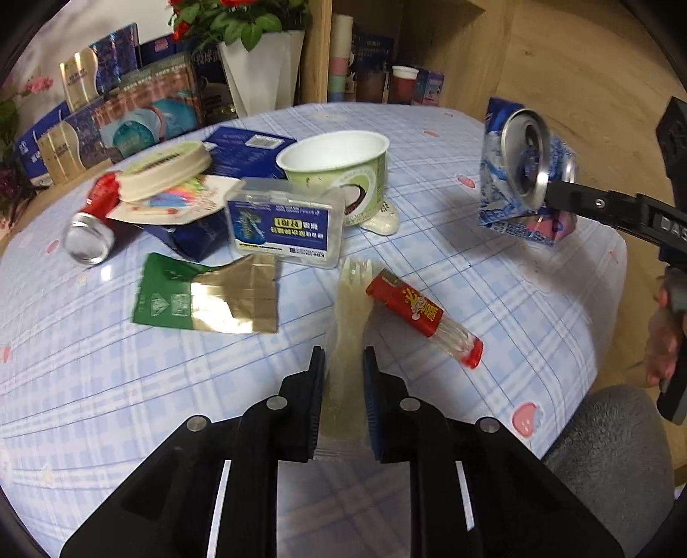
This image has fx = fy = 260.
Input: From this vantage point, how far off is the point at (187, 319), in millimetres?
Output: 144 millimetres
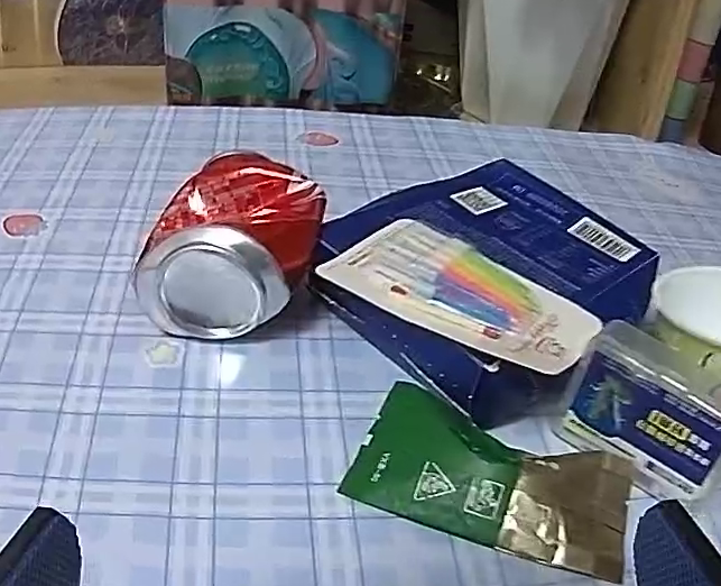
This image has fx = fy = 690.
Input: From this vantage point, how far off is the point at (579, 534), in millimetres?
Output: 237 millimetres
